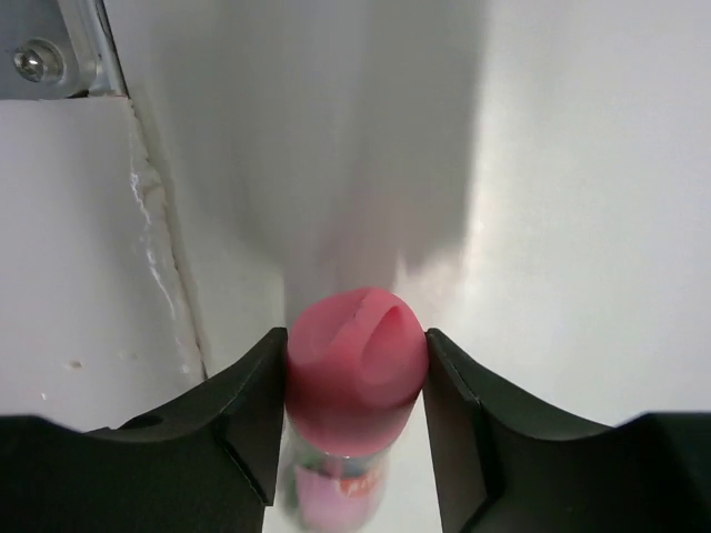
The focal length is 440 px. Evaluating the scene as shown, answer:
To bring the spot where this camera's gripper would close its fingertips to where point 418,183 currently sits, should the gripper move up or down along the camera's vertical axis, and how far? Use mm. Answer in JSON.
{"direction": "up", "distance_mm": 51}

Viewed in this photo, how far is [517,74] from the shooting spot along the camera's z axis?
0.425 ft

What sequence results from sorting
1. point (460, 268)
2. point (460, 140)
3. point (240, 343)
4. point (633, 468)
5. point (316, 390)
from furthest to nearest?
point (240, 343) → point (460, 268) → point (460, 140) → point (316, 390) → point (633, 468)

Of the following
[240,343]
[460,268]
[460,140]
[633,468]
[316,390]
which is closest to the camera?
[633,468]

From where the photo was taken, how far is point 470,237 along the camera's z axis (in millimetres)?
157

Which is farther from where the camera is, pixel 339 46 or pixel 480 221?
pixel 480 221

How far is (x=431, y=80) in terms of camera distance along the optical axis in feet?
0.432

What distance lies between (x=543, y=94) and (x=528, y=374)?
116mm

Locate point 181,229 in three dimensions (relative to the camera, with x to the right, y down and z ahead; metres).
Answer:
(-0.067, -0.016, 0.160)

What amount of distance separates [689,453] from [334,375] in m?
0.090

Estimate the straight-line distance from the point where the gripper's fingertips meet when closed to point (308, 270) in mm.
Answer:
34

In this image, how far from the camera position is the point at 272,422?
0.111m

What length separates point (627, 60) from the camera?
12.6cm

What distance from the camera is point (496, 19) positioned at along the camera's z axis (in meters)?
0.123

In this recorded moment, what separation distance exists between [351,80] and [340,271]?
0.223 ft

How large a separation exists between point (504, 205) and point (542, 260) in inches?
1.08

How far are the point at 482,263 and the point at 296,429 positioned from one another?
3.45 inches

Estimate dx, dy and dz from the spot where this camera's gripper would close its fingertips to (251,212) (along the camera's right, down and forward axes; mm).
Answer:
(-37, -43, 7)

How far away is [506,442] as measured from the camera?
0.206ft

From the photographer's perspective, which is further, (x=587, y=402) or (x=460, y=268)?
(x=587, y=402)

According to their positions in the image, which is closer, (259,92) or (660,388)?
(259,92)

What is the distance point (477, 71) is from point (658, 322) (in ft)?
0.406

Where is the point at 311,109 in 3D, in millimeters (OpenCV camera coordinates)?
(-16, -51, 137)

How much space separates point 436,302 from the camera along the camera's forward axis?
6.80 inches

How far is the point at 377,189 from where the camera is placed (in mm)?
150

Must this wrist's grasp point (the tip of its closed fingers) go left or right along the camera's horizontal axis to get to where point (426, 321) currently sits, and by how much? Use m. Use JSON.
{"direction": "right", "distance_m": 0.028}

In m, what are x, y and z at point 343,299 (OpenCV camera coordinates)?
(-0.006, 0.008, 0.135)
